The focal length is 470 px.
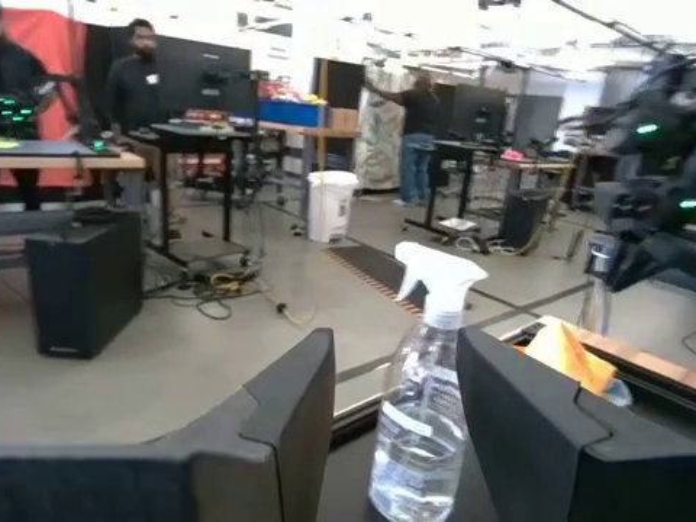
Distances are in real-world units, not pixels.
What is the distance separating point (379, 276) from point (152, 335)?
1698mm

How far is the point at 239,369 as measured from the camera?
2.207m

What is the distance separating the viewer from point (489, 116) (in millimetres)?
4444

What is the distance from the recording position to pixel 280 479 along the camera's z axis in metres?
0.059

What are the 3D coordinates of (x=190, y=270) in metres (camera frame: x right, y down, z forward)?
(-1.057, 0.064, 3.172)

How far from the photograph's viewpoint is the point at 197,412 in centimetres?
187.8

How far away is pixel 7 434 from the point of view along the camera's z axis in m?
1.667

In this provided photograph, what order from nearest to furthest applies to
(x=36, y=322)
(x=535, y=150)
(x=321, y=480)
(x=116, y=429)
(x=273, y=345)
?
(x=321, y=480)
(x=116, y=429)
(x=36, y=322)
(x=273, y=345)
(x=535, y=150)

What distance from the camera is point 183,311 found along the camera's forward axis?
272.7 cm

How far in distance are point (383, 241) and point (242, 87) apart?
1.992 metres

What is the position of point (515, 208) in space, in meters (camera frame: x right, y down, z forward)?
(1.601, -0.505, 4.467)

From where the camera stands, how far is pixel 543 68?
524.2 centimetres

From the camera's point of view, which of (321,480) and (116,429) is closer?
(321,480)

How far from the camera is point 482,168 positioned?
5077 millimetres

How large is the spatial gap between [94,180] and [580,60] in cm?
501.2

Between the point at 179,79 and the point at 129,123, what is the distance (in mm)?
462

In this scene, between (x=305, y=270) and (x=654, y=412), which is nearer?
(x=654, y=412)

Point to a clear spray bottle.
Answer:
(422, 392)
